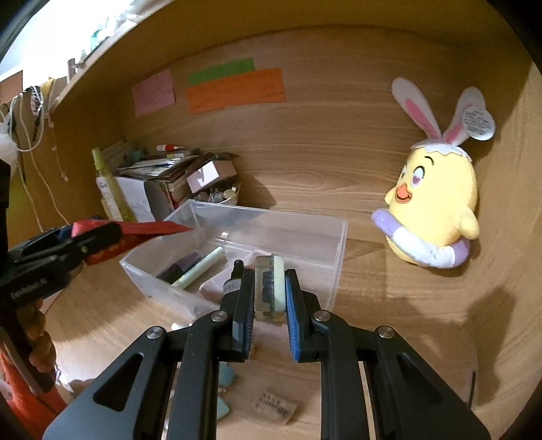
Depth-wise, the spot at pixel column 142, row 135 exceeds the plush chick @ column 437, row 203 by 10.1 inches.
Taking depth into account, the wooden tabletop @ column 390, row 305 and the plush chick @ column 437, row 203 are 5.4 inches apart.
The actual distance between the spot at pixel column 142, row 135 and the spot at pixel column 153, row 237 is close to 16.3 inches.
